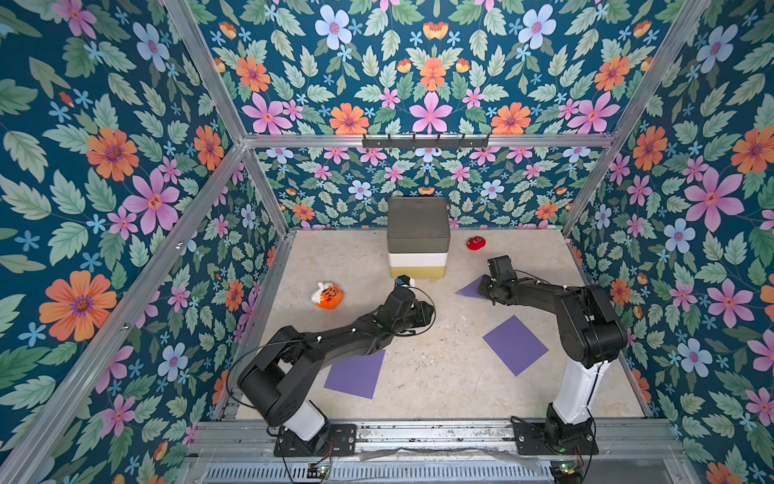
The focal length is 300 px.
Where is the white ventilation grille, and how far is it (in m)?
(447, 472), 0.713 m
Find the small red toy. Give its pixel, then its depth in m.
(475, 243), 1.138 m
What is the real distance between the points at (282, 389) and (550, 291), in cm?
53.7
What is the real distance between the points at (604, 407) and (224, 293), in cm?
114.7
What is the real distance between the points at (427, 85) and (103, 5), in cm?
68.2
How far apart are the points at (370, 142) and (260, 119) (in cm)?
34.0
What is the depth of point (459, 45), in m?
0.757
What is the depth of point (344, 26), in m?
0.723
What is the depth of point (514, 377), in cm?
85.4
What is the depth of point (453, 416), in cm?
79.5
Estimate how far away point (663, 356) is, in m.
0.802
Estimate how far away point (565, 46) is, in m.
0.764
